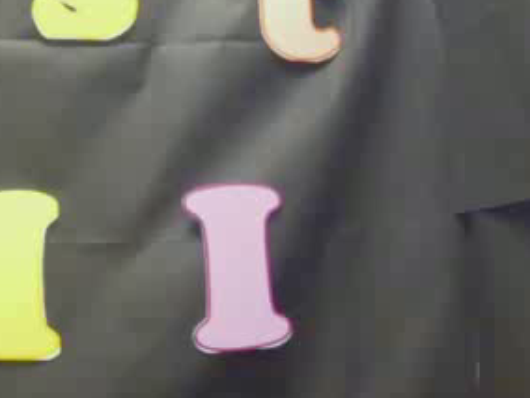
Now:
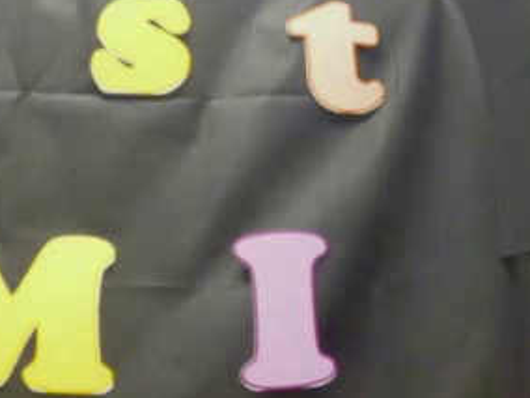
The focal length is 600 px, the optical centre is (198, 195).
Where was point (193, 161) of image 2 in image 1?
[139, 110]
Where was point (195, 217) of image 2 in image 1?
[142, 169]
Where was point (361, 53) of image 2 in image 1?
[317, 0]
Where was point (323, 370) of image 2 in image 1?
[278, 331]
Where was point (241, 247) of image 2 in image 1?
[192, 201]
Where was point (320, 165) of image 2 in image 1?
[273, 114]
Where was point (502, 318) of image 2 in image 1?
[459, 277]
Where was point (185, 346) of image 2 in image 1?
[133, 306]
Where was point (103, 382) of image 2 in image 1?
[50, 347]
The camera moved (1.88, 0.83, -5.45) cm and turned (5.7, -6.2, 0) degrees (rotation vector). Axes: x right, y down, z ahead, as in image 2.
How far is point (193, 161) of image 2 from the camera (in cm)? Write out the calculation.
In image 1: (139, 110)
Lens distortion: too large to triangulate
Depth ≈ 112.4 cm
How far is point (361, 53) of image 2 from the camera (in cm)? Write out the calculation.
In image 1: (317, 0)
Lens distortion: too large to triangulate
Depth ≈ 125.6 cm
